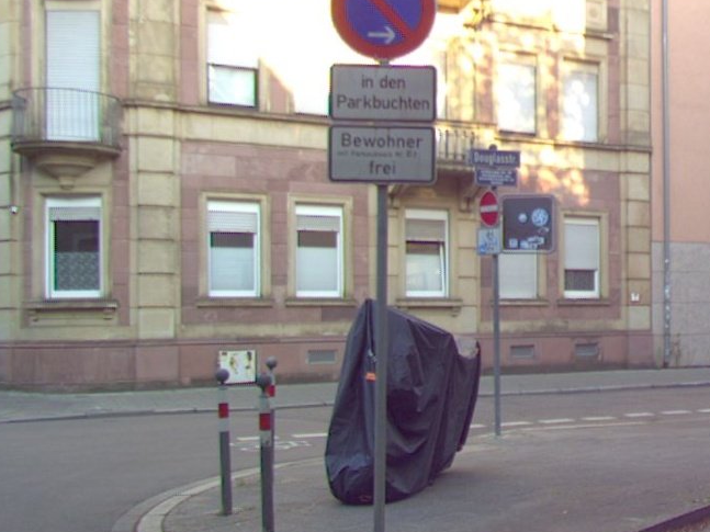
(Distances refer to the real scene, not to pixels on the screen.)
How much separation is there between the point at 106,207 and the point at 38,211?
1.21m

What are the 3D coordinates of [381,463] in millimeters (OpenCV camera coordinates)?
(214, 1427, 8285)

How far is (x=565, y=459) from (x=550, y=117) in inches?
596

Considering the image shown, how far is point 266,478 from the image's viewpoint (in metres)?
9.96

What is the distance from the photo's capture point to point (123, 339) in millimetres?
21220

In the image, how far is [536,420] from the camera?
51.8 ft

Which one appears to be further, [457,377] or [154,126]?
[154,126]

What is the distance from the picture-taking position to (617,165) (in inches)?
989

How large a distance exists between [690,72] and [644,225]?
3.99 metres

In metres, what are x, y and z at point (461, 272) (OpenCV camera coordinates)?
(2.29, 0.13, 23.40)

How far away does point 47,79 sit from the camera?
856 inches

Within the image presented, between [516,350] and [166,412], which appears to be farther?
[516,350]

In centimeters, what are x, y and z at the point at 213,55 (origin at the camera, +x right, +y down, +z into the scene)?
(-256, -391, 2218)

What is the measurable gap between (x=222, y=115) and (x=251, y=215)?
192cm

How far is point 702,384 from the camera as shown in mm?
22654

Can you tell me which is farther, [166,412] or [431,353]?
[166,412]

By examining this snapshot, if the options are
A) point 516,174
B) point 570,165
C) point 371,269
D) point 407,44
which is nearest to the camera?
point 407,44

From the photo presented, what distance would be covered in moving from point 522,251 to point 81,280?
49.0 ft

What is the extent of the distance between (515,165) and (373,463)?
5386 millimetres

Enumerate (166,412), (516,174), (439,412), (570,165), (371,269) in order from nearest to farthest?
(439,412), (516,174), (166,412), (371,269), (570,165)

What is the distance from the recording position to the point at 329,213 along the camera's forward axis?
2283 cm

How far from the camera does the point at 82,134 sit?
70.7 ft

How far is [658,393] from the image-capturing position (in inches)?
813
